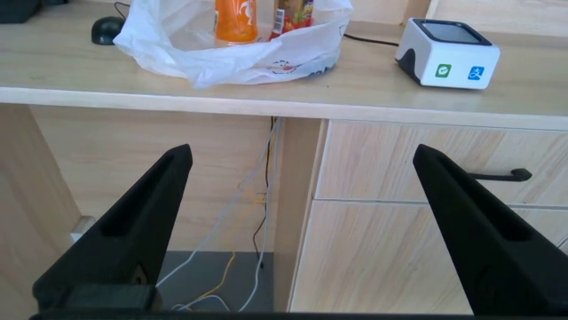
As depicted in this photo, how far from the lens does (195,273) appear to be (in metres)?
1.158

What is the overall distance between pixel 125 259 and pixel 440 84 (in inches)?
16.86

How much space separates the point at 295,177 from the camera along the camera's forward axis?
572mm

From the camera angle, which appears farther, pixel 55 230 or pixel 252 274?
pixel 252 274

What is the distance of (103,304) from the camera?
61 millimetres

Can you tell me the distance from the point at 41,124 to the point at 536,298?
1.121 metres

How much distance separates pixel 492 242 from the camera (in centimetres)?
8.2

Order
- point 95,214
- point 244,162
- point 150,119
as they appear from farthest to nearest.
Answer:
point 95,214 > point 244,162 > point 150,119

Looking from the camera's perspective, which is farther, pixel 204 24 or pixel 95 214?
pixel 95 214

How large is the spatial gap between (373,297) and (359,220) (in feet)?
0.802

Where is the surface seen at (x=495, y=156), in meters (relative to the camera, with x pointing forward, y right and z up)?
(0.387, 0.288, 0.017)

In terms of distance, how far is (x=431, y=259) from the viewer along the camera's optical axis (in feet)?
1.748

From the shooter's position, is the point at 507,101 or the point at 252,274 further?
the point at 252,274

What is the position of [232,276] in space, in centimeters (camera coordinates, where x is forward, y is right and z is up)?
(115.4, -20.2, -43.3)

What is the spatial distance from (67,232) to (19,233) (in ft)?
0.595

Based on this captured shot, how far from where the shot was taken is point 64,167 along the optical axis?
0.964 m

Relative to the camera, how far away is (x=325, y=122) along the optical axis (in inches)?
13.79

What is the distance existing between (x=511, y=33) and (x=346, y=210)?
0.732 metres

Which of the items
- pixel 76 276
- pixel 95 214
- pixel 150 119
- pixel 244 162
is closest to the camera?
pixel 76 276

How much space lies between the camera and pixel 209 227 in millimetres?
1157

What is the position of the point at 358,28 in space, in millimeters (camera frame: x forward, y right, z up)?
(665, 174, 325)

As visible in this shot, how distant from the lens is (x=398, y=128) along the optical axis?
354mm

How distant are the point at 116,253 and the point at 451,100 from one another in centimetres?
40.8
